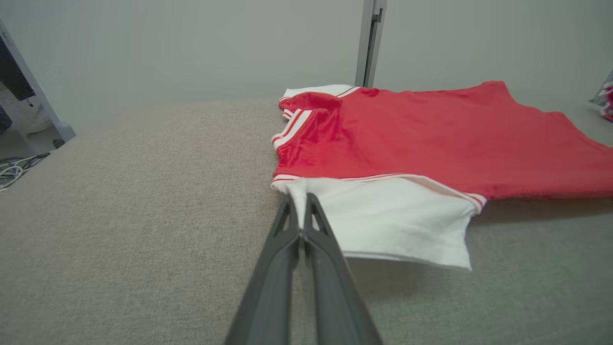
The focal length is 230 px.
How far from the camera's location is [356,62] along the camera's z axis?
2.355 feet

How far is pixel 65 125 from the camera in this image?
71.1cm

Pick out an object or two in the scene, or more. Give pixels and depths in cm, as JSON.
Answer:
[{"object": "white sleeve", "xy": [383, 221], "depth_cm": 14.4}]

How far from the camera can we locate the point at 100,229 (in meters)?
0.198

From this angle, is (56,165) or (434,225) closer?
(434,225)

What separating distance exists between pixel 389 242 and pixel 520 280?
122 mm

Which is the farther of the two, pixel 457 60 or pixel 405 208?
pixel 457 60

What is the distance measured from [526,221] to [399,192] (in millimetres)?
143

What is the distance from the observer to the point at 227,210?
21.1 centimetres

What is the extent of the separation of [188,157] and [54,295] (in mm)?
168

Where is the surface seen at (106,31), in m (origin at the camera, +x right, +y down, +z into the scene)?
(-0.530, -0.401, 0.581)

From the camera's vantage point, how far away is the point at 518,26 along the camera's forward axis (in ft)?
2.293

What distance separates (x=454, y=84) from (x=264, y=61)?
2.113 feet

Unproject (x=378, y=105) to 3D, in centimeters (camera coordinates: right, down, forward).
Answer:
(11.2, -12.4, 36.8)

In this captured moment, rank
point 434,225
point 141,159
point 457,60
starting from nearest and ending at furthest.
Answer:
point 434,225
point 141,159
point 457,60

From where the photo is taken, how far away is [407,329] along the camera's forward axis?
14.8 centimetres

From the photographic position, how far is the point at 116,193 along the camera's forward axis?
0.231 m

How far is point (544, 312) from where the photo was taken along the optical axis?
15.2cm
